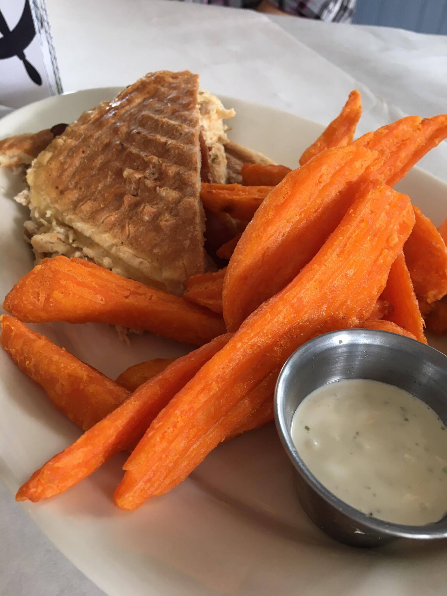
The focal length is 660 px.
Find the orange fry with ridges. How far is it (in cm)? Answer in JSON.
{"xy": [271, 343], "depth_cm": 17.2}
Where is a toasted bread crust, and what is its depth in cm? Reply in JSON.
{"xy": [133, 178], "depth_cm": 22.9}
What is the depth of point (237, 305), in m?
0.19
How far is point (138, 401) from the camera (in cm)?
16.7
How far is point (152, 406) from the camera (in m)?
0.17
